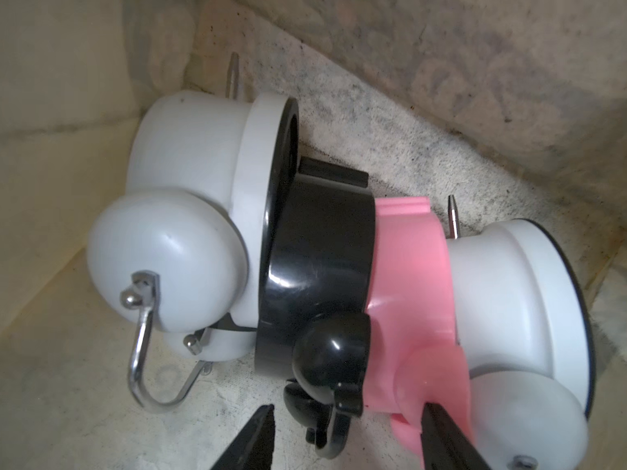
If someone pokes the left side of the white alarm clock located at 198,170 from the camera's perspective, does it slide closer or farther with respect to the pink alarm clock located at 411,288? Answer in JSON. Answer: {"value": "closer"}
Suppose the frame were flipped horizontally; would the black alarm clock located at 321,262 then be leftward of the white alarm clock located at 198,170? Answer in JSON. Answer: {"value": "yes"}
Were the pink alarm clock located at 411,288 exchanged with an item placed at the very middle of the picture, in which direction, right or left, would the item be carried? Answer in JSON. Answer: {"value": "right"}
